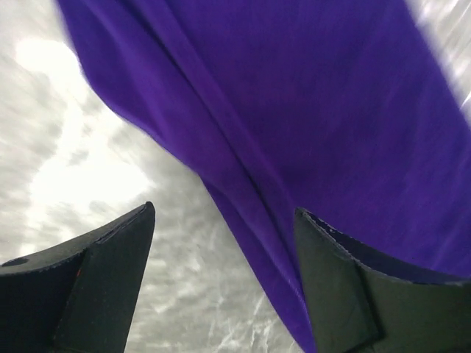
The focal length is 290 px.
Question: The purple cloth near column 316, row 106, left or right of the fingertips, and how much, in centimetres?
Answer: 6.9 centimetres to the right

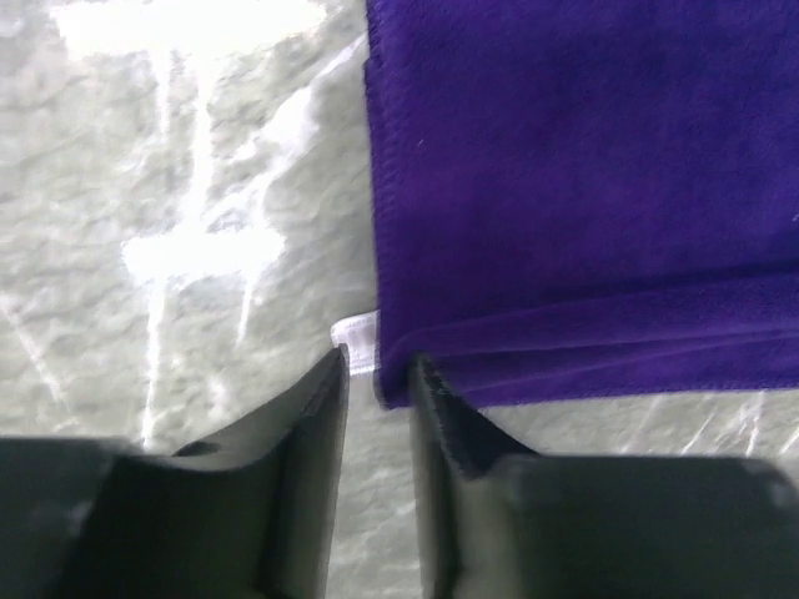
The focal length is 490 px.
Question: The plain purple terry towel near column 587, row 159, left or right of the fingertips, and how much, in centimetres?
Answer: 6.6 centimetres to the right

